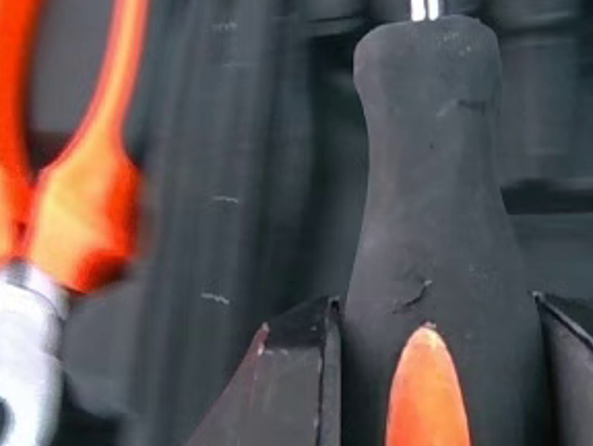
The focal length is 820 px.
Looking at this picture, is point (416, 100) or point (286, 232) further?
point (286, 232)

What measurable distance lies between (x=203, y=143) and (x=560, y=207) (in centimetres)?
6.6

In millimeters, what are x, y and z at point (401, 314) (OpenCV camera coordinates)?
(10, 9, 78)

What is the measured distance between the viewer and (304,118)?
0.512 ft

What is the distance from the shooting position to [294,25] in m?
0.163

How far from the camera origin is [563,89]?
14.6cm

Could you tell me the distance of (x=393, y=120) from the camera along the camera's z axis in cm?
9.0

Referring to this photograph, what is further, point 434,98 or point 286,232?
point 286,232

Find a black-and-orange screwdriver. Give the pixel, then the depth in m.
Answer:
(420,325), 0.077 m

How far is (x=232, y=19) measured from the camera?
163 mm

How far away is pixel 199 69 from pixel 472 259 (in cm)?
9.3

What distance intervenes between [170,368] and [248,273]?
0.068 ft

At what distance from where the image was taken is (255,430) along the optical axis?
0.065 metres

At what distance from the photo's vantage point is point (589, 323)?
0.256ft

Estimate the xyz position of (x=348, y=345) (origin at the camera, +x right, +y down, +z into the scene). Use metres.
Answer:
(0.005, 0.012, 0.080)

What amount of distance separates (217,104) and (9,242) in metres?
0.047

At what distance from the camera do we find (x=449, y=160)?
0.281 ft

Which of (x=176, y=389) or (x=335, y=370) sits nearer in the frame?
(x=335, y=370)
